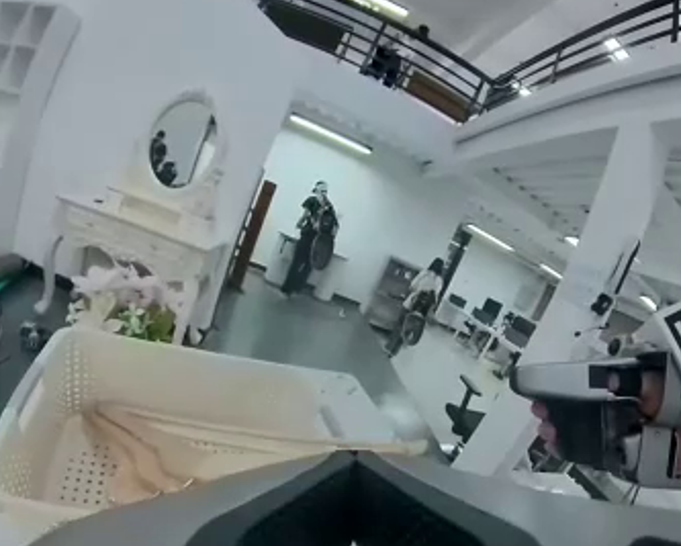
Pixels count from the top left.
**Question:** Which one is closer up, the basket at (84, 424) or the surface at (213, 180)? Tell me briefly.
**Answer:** The basket at (84, 424).

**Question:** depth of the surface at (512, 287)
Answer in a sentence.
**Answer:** The depth is 5.39m.

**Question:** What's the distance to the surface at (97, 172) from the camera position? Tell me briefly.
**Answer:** Depth: 1.76m.

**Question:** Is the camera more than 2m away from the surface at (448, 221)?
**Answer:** Yes

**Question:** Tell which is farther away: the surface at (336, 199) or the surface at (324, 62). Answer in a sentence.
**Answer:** It's the surface at (336, 199).

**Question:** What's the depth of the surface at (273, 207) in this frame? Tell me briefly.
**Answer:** Around 4.39m.

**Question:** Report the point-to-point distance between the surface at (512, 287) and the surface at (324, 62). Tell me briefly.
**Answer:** Close to 4.86m.

